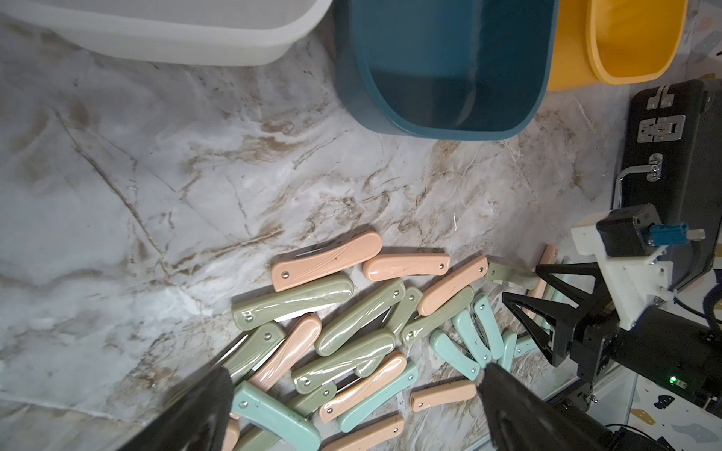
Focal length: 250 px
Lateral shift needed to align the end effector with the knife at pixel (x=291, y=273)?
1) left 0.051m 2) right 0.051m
1) left 0.051m
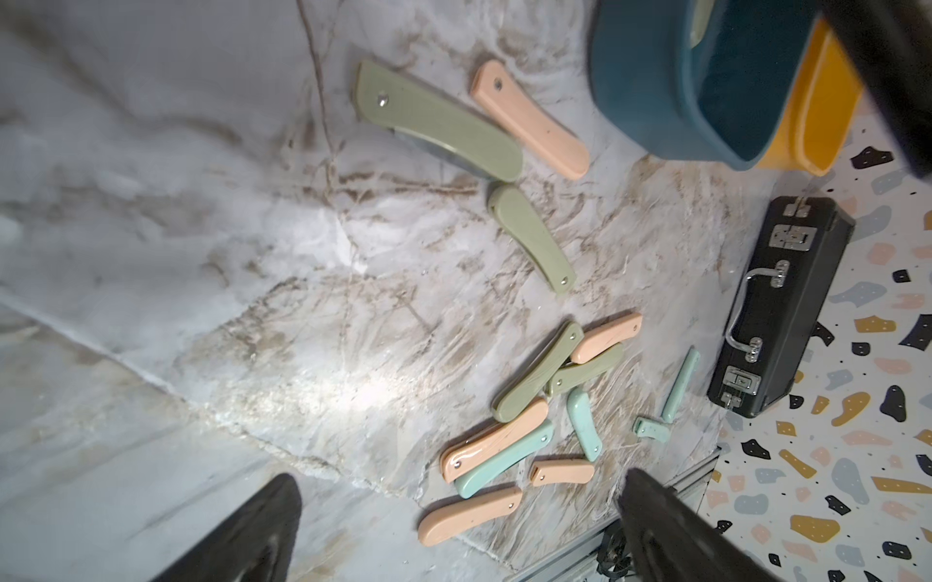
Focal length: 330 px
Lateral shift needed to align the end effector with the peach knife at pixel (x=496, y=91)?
right 0.020m
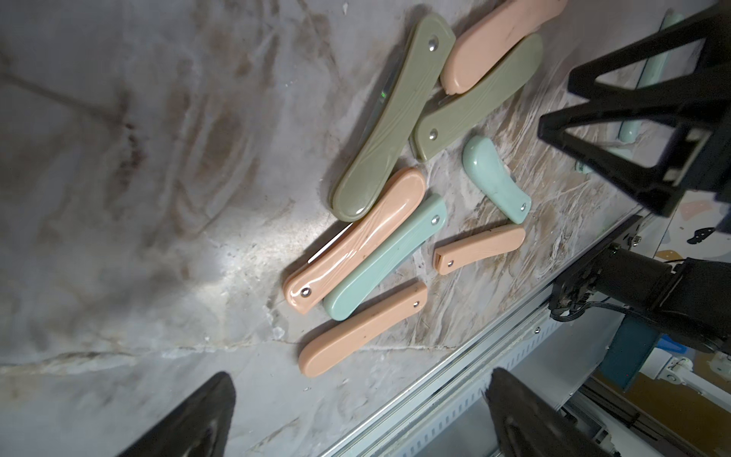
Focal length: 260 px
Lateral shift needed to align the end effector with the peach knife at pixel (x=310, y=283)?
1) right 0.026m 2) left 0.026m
2) left 0.026m
